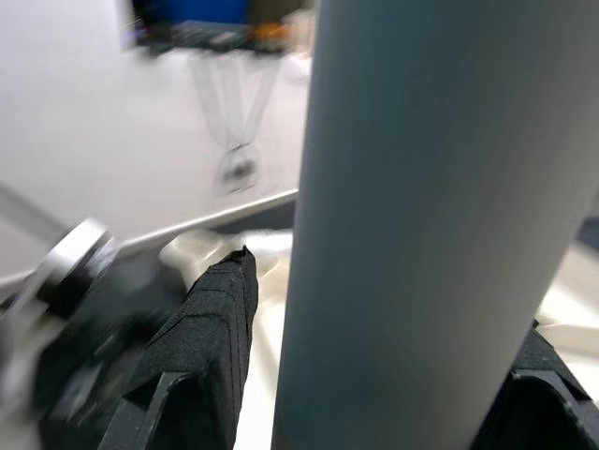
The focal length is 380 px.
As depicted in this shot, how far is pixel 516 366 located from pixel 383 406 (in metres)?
0.022

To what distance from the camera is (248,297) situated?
8.9cm

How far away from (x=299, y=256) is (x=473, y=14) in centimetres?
3.7

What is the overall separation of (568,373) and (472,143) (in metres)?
0.047

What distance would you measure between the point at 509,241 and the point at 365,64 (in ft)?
0.081

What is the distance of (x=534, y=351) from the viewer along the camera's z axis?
0.061 m

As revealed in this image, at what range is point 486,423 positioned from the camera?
0.060m

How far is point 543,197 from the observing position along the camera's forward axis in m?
0.040

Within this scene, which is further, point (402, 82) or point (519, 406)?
point (519, 406)

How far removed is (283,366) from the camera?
6.6 centimetres

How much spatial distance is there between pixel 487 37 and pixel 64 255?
9.06 inches

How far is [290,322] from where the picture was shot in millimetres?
61

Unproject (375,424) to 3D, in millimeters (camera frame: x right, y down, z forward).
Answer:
(11, 31, 57)

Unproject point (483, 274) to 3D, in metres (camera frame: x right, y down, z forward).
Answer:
(0.021, 0.006, 0.043)

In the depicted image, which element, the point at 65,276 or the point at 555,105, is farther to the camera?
the point at 65,276

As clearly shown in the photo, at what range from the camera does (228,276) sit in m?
0.081

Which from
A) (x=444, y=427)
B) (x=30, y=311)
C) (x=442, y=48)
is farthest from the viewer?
(x=30, y=311)

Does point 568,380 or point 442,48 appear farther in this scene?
point 568,380

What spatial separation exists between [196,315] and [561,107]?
0.060 metres

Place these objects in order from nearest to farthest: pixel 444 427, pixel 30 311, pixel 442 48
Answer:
pixel 442 48 → pixel 444 427 → pixel 30 311

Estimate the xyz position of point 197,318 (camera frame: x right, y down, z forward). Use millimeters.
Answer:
(-18, 17, 67)

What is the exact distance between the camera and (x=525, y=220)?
0.133 feet

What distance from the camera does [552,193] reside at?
0.040 metres
